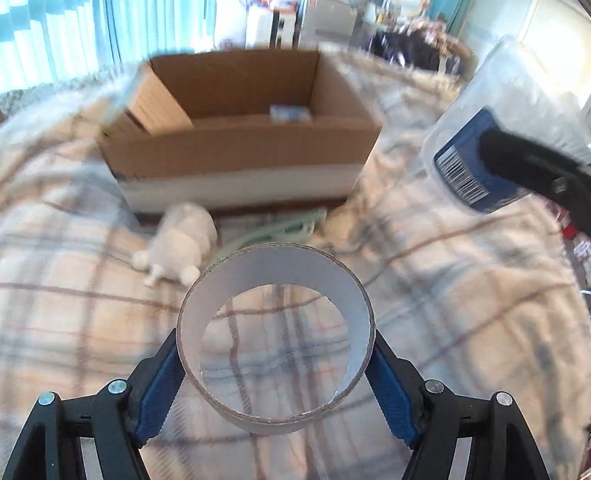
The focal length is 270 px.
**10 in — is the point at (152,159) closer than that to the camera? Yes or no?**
yes

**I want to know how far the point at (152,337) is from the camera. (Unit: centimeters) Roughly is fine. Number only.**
14

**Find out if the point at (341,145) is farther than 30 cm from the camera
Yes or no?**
no

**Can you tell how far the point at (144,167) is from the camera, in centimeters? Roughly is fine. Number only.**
17

